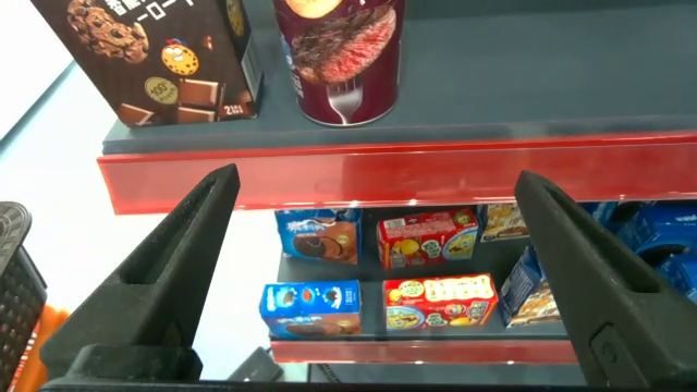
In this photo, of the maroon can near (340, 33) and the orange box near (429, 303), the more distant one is the orange box.
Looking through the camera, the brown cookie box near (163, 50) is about 19 cm away.
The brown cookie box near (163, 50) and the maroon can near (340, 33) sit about 10 cm from each other.
